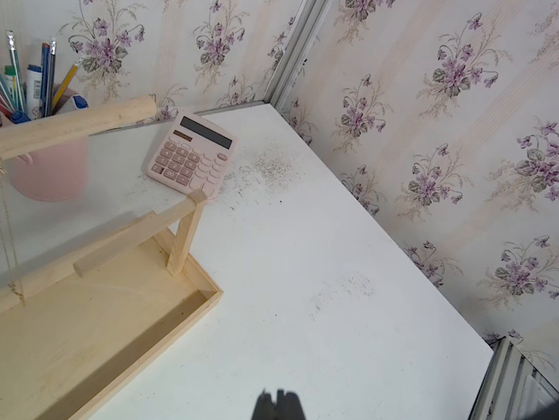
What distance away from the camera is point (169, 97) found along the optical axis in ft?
2.22

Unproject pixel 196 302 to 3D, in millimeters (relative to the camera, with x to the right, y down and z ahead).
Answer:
(-113, 119, 471)

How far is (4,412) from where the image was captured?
0.32 meters

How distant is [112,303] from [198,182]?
23.0cm

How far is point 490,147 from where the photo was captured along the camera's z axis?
0.64 metres

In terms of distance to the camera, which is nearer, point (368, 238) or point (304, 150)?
point (368, 238)

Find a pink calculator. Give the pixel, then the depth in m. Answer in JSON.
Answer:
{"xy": [193, 154], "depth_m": 0.610}

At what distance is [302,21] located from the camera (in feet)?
2.53

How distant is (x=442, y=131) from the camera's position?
685 mm

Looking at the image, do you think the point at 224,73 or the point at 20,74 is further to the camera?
the point at 224,73

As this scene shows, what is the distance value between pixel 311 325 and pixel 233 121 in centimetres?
43.8

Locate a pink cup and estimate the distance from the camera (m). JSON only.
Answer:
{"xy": [48, 171], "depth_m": 0.433}

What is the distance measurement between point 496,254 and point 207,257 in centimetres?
56.4

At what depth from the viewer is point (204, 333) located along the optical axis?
453 mm

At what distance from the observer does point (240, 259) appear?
0.55m

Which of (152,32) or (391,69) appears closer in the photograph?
(152,32)

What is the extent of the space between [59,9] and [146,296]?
0.36 m

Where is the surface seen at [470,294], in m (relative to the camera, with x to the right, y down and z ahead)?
(0.411, 0.171, 0.744)

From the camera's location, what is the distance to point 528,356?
706 millimetres
